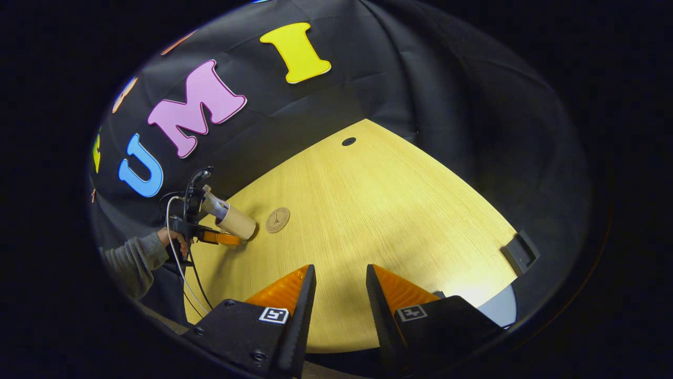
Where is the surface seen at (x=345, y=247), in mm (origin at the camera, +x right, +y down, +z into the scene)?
(15, 112, 300)

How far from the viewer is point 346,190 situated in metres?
0.404

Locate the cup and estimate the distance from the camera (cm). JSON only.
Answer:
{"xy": [236, 223], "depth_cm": 39.2}

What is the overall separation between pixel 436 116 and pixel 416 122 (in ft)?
0.379

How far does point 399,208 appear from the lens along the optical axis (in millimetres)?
301

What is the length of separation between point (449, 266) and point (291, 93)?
66.8cm

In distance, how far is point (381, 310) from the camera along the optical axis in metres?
0.074

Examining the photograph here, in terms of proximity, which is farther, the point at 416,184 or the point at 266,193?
the point at 266,193

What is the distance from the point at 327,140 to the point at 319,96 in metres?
0.208

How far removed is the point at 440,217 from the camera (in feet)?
0.803

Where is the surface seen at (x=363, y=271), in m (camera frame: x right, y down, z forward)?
(0.043, 0.144, 0.249)

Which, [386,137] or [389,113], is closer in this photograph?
[386,137]

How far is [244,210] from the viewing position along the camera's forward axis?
58.0 centimetres

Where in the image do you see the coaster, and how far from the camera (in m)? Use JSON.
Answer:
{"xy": [277, 219], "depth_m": 0.448}

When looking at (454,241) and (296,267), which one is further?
(296,267)

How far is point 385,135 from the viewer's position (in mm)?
492

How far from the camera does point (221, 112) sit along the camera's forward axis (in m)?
0.413

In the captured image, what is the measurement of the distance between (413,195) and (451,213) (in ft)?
0.292

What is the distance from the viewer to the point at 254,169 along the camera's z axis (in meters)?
0.662
